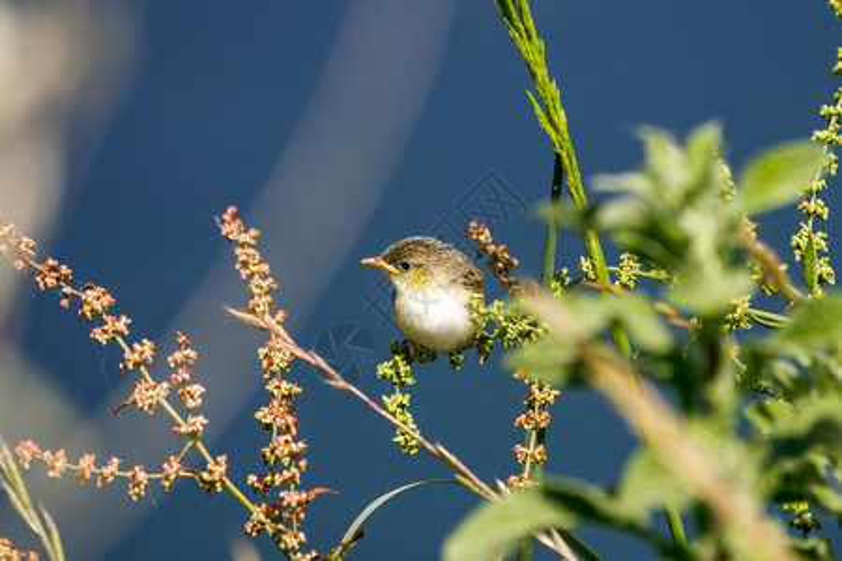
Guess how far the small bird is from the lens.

68.9cm

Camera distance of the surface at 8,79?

44.0cm

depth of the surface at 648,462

25.9cm

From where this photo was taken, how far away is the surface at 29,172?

44.0cm

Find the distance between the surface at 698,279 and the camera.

26.0cm

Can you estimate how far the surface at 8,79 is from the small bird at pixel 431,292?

28.4cm

